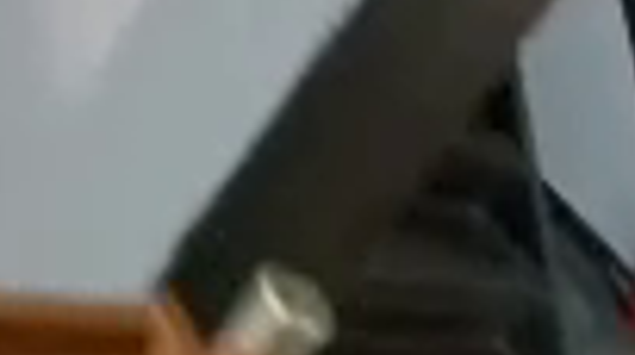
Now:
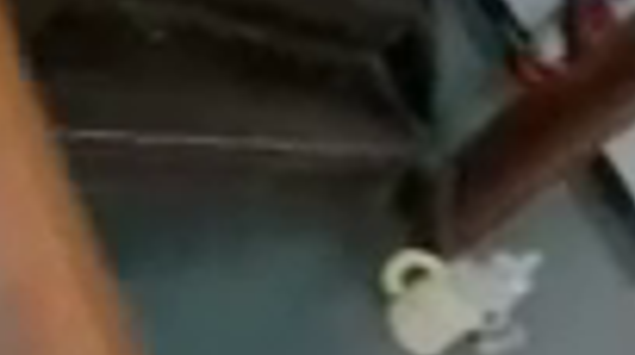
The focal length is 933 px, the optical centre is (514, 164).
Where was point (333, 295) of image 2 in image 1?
out of view
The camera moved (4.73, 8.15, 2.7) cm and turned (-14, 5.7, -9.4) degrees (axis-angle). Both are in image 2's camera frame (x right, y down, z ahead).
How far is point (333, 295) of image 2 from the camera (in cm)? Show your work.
Same point in image 1: out of view, so can't triangulate
Depth ≈ 151.1 cm
